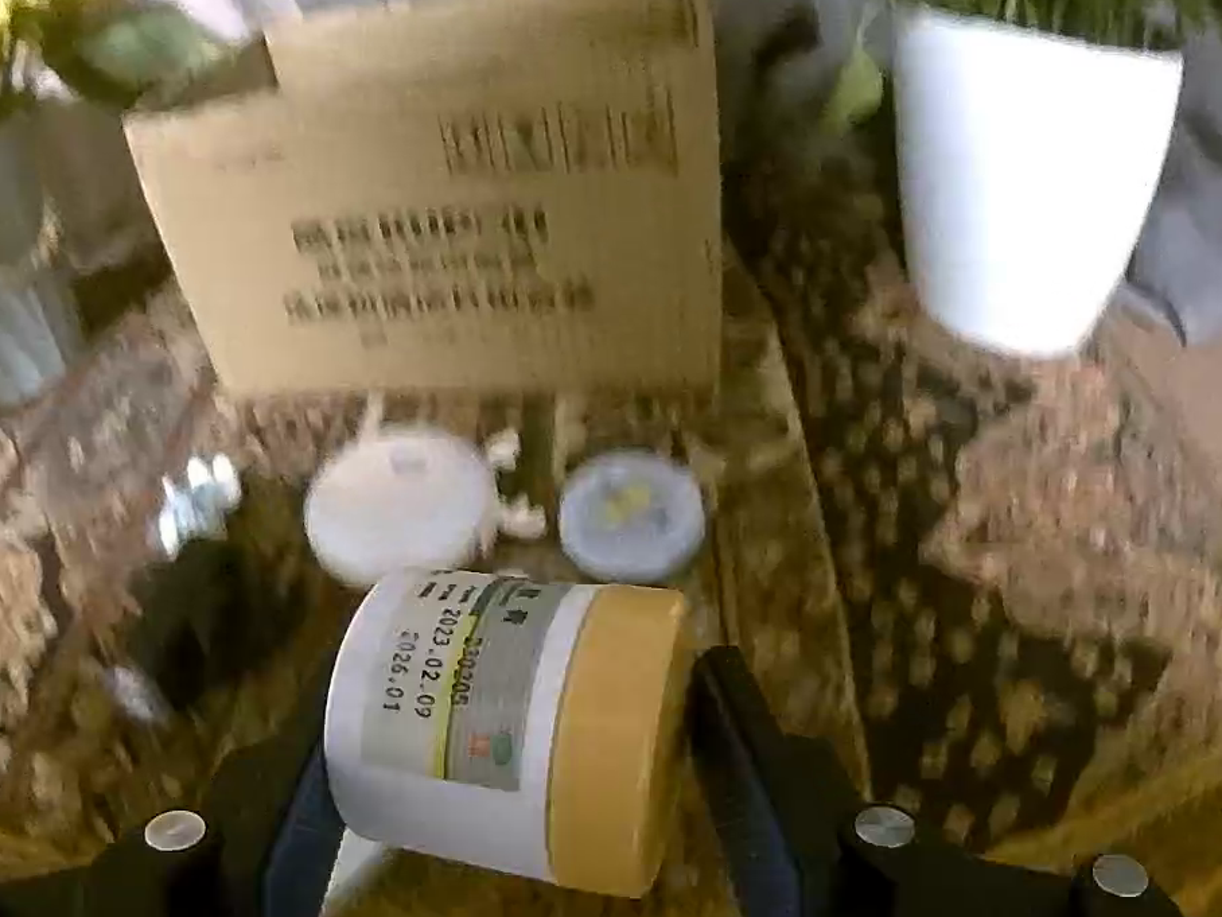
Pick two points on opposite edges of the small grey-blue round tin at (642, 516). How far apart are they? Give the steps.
True size ≈ 5.1 cm
Endpoints: (557, 516), (705, 516)
Size in pixels = 705 - 557 = 148 px
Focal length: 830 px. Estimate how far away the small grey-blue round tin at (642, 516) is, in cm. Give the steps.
Distance = focal length · true size / size in pixels = 830 · 5.1 / 148 = 28.6 cm
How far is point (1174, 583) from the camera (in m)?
0.234
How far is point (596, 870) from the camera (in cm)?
8.7
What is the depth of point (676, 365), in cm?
33.5
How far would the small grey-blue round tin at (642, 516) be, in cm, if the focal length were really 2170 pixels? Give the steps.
Distance = focal length · true size / size in pixels = 2170 · 5.1 / 148 = 74.8 cm
